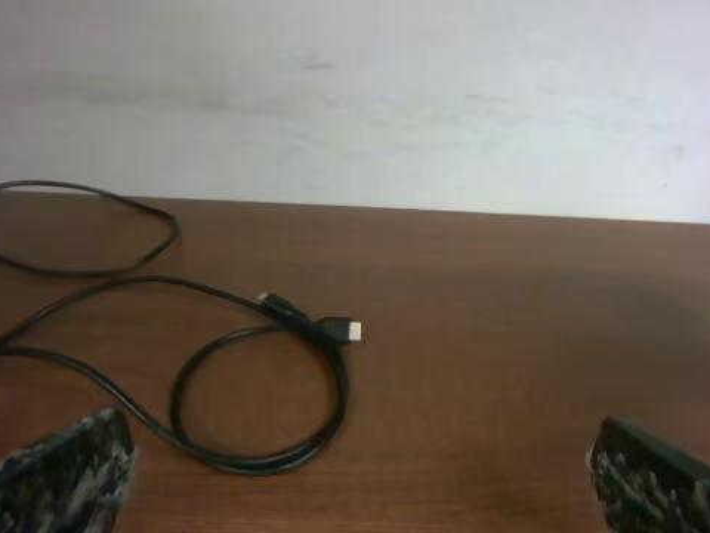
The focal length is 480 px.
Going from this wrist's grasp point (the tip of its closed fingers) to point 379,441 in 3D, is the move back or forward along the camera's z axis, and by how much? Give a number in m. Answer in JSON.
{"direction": "forward", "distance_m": 0.210}

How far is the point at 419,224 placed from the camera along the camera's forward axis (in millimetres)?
595

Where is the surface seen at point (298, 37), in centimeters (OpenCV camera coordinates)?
(-6.2, -25.2, 53.1)

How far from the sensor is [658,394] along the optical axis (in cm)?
34.9

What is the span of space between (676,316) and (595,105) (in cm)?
26.7

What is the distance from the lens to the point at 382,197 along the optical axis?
2.050 ft

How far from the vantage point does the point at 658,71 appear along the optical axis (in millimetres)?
539

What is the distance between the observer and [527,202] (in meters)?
0.623

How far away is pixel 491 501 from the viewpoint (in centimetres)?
27.1

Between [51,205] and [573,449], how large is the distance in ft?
2.030

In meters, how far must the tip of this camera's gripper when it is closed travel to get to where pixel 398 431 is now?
0.231

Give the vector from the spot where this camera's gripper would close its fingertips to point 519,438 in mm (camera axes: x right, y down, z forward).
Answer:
(106, 79, 215)

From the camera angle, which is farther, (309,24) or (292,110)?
(292,110)

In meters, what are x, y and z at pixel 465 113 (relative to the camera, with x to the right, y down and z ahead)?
(0.132, -0.182, 0.567)

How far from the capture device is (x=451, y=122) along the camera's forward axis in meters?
0.573

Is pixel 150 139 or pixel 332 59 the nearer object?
pixel 332 59

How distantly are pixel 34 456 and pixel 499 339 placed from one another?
1.220ft

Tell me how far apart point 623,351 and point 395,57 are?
15.11 inches

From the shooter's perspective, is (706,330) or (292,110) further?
(292,110)

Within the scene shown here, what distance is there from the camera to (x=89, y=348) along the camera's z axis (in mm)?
371

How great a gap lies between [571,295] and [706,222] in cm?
32.9

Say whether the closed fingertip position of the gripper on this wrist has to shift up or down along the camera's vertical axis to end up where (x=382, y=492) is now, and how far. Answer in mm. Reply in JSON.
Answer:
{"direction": "down", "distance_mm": 96}

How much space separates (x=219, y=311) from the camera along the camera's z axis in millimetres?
419

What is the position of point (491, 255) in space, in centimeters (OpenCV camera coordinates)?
(15.3, -1.2, 53.2)

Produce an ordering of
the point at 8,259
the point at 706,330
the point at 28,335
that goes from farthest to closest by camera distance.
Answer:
the point at 8,259 > the point at 706,330 > the point at 28,335

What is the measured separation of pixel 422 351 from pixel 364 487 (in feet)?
0.434

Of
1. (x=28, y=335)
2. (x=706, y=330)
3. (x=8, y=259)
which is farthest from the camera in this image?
(x=8, y=259)
